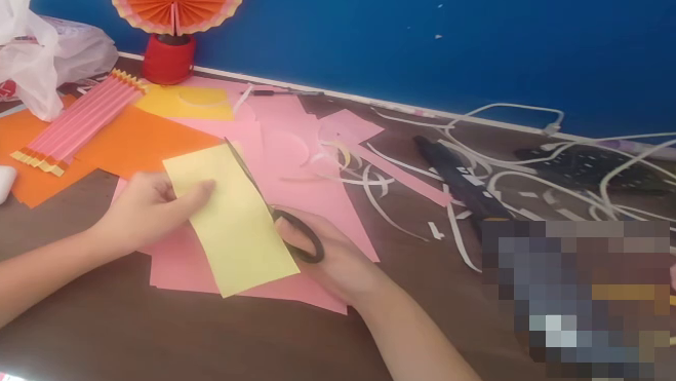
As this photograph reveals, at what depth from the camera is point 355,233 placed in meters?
0.43

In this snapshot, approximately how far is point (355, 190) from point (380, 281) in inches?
6.37

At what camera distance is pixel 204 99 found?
427 mm

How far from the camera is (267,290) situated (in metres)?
0.31

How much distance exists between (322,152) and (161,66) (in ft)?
0.84

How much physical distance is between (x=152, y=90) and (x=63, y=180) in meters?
0.21

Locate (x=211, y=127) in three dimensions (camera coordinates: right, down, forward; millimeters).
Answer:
(-134, -95, 406)

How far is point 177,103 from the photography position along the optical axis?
15.68 inches

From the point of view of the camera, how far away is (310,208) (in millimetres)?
419

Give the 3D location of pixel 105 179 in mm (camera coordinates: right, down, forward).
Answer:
(-222, 1, 306)

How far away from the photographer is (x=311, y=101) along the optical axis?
529mm

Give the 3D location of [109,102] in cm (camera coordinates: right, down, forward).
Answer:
(-24.9, -13.1, 33.2)

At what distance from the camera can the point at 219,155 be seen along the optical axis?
28.5cm

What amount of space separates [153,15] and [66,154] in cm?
24.1

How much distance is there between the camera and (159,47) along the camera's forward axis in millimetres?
351

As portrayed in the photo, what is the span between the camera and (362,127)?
21.27 inches
